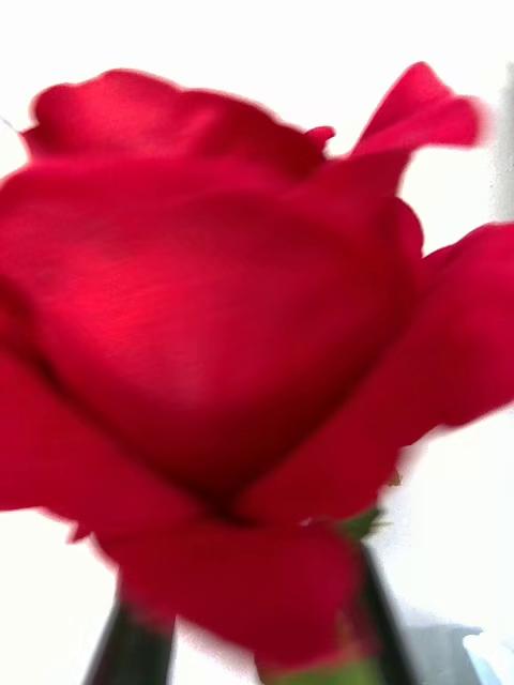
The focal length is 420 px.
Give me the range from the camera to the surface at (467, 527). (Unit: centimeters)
11.7cm.
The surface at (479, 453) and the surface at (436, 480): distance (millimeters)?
14mm.
